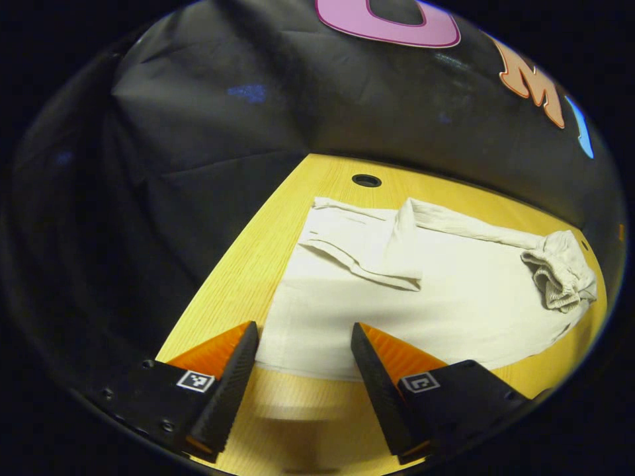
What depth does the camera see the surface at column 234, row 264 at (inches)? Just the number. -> 8.1
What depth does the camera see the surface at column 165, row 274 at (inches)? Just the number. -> 18.5
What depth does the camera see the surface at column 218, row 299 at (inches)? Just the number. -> 6.7
